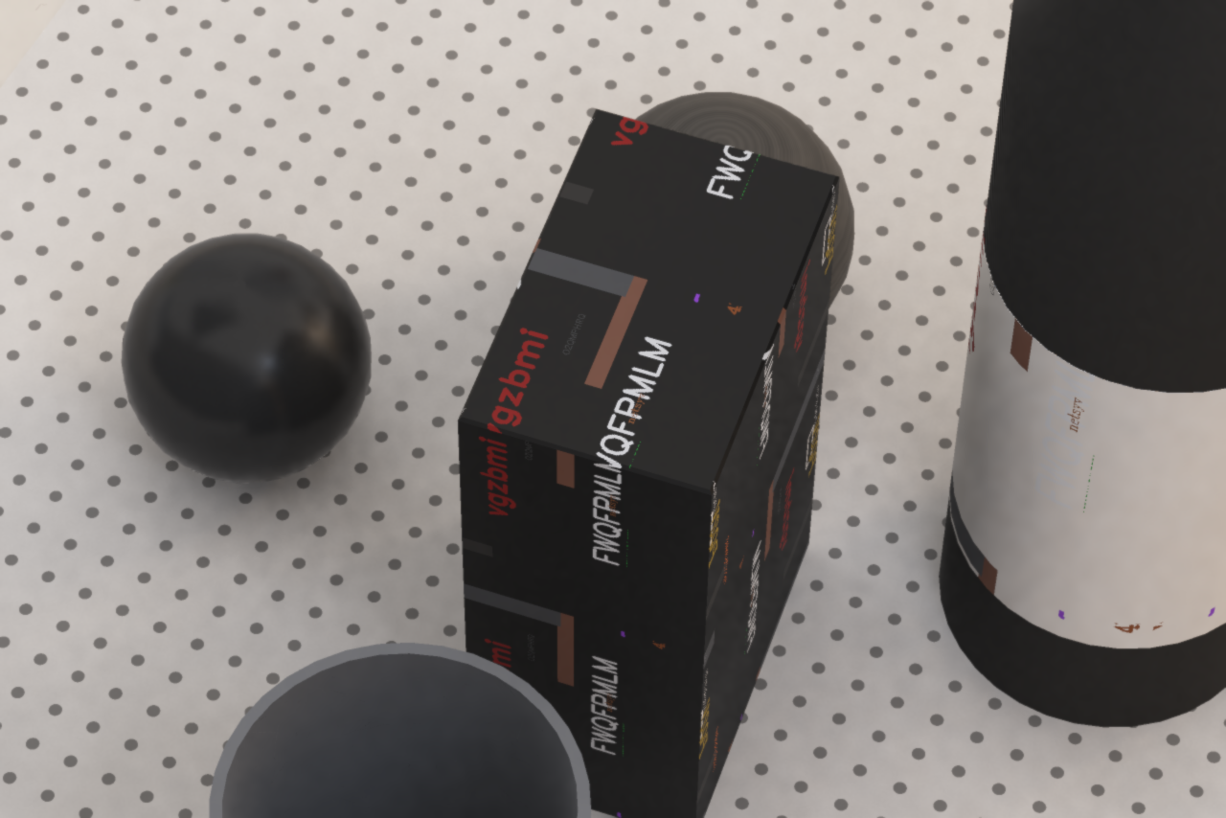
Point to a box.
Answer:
[650,451]

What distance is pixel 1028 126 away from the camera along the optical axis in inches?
39.50

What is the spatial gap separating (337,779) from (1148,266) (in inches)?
9.46

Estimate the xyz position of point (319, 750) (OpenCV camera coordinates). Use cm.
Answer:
(-7.1, 8.2, 107.7)

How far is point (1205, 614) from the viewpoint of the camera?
3.720 feet

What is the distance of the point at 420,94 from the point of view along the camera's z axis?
1.29 m

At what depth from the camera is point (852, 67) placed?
1.30m

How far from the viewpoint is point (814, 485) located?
3.985ft

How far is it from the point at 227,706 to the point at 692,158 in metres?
0.21

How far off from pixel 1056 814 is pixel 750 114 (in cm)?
20.3

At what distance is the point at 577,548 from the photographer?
1055 mm

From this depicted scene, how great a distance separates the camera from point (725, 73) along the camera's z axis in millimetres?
1295

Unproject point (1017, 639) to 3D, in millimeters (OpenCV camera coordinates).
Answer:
(104, 59, 1154)

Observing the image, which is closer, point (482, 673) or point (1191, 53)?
point (1191, 53)

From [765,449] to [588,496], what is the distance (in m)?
0.06

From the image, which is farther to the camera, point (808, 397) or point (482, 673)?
point (808, 397)

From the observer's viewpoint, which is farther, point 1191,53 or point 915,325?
point 915,325

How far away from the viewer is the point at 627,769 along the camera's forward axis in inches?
44.61
